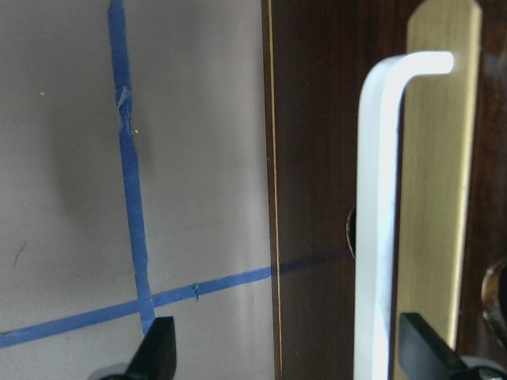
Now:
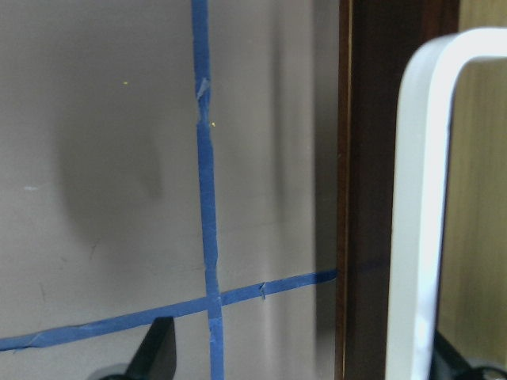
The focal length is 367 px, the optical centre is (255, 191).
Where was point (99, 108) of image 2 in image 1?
[15, 118]
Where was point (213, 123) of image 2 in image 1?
[136, 131]
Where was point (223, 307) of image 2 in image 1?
[156, 309]
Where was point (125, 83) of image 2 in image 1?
[42, 94]
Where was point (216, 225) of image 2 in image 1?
[145, 229]
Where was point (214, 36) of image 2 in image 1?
[133, 46]
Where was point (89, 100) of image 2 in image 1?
[5, 112]
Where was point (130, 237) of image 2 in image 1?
[54, 244]
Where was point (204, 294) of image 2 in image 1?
[135, 297]
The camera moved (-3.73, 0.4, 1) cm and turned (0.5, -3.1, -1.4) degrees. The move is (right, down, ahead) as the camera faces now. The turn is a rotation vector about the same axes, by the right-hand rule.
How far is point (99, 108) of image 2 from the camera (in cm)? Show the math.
In image 1: (15, 118)
Lens distortion: small
Corrected for the turn = (15, 118) rotated by (-0.5, 3.1, 1.4) degrees = (45, 118)
Disparity in x = 45 - 99 = -54 px
Pixels from centre = 45 - 255 = -210 px
Depth = (focal length * move right - pixels from centre * move ahead) / disparity = (367 * (-3.73) - (-210) * 1) / (-54) = (-1368.91 - (-210)) / (-54) = -1158.91 / (-54) = 21.5 cm
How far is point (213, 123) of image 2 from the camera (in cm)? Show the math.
In image 1: (136, 131)
Lens distortion: small
Corrected for the turn = (136, 131) rotated by (-0.5, 3.1, 1.4) degrees = (159, 133)
Disparity in x = 159 - 213 = -54 px
Pixels from centre = 159 - 255 = -96 px
Depth = (focal length * move right - pixels from centre * move ahead) / disparity = (367 * (-3.73) - (-96) * 1) / (-54) = (-1368.91 - (-96)) / (-54) = -1272.91 / (-54) = 23.6 cm
